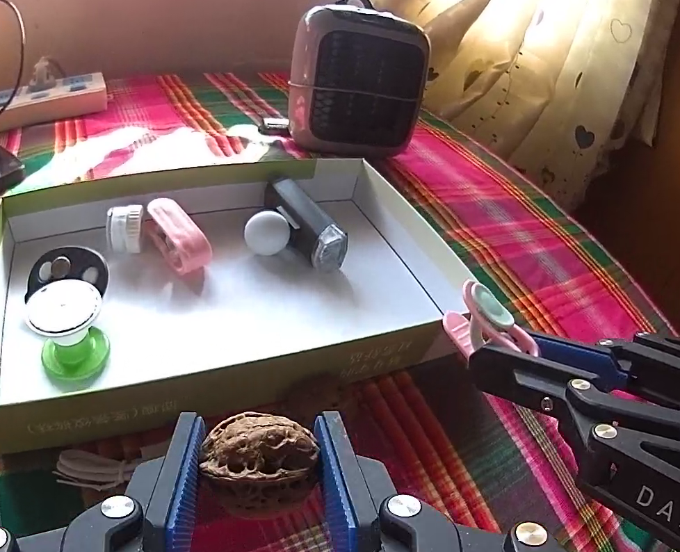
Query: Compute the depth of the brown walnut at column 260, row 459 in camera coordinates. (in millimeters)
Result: 96 millimeters
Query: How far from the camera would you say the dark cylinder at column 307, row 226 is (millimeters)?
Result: 242 millimeters
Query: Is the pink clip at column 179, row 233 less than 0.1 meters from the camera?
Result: Nope
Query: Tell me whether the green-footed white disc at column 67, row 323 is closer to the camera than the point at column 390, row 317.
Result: Yep
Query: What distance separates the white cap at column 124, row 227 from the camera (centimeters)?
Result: 20.6 centimeters
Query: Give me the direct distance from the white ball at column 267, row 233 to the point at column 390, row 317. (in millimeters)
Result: 84 millimeters
